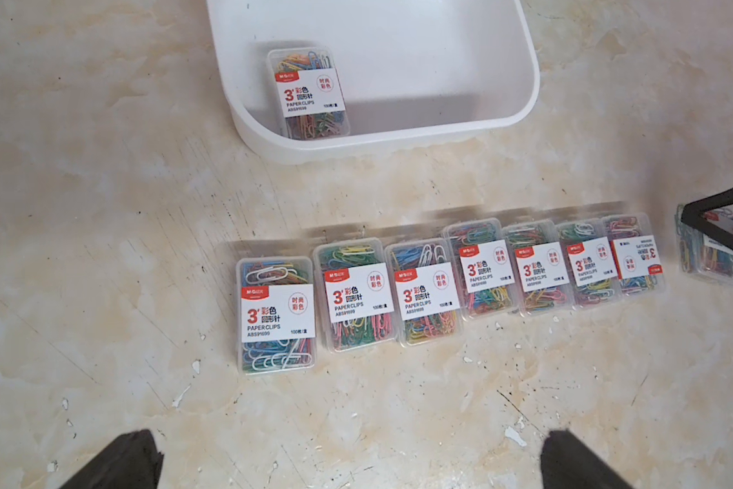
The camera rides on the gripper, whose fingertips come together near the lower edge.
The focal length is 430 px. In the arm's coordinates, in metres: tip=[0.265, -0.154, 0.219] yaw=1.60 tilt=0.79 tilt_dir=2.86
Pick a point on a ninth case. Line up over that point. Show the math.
Ninth case: at (309, 93)
Going straight down, the gripper lands at: (245, 385)
Offset right in the image: about 0.031 m
Offset up in the image: about 0.186 m
Image right, in the arm's axes = (cos(yaw), sin(yaw)) = (cos(1.60), sin(1.60)) = (-0.029, 1.000)
Image up, in the arm's axes = (-sin(yaw), cos(yaw)) = (-1.000, -0.029)
Move = offset right * image right + offset up * image up = 0.031 * (-0.029, 1.000) + 0.186 * (-1.000, -0.029) = (-0.187, 0.026) m
New position = tip + move = (0.265, -0.154) + (-0.187, 0.026) = (0.078, -0.128) m
Length of the move = sqrt((-0.187)^2 + 0.026^2) = 0.189 m
Lined up before moving (within 0.02 m)? 0.189 >= 0.02, so no
